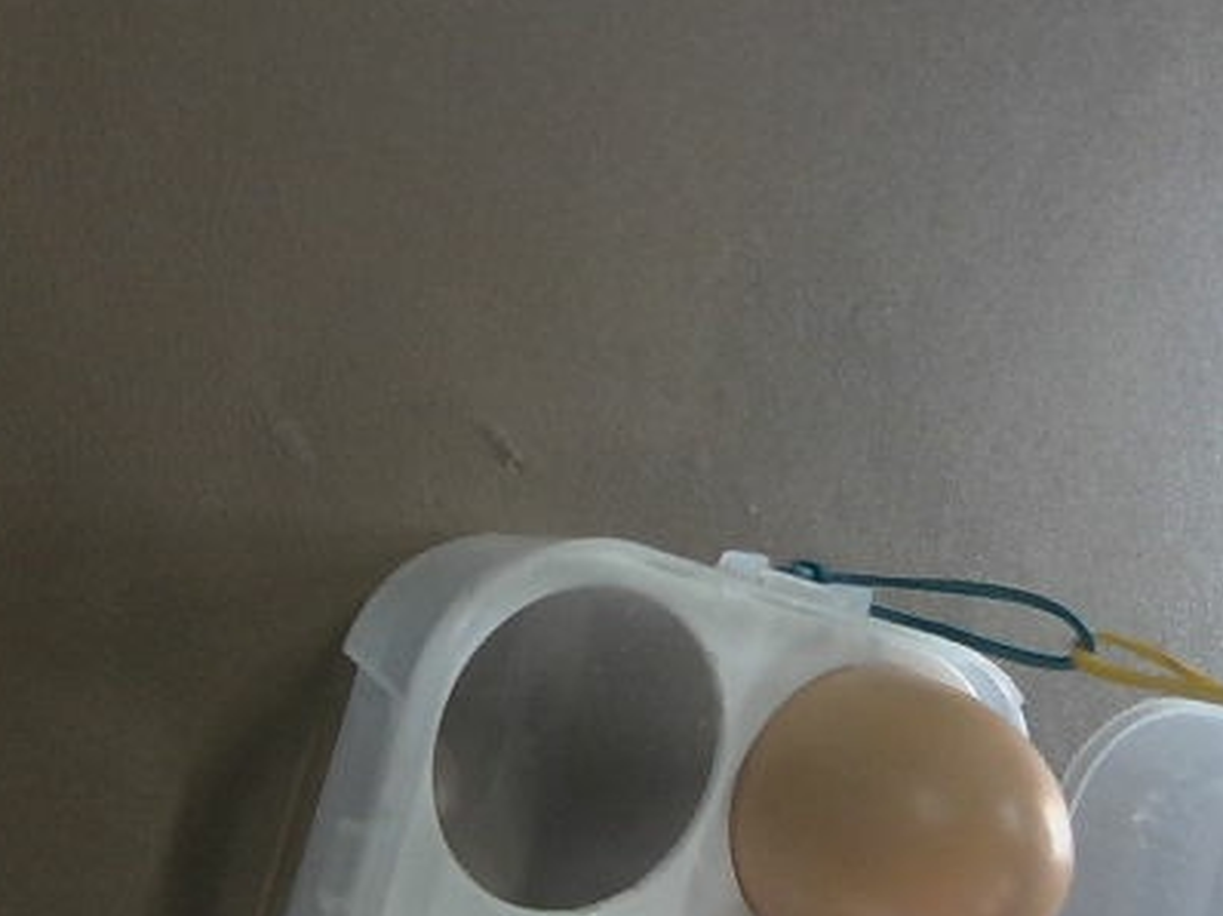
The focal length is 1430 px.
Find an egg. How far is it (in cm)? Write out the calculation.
Location: (895, 816)
Edge pixels: (737, 790), (1070, 849)
Span in the image = sqrt((1070 - 737)**2 + (849 - 790)**2) = 338 px
Actual span ~ 4.5 cm
Depth = focal length * actual span / span in the image = 1430 * 4.5 / 338 = 19.0 cm
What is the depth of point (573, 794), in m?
0.21
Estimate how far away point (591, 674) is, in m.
0.21
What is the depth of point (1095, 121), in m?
0.27
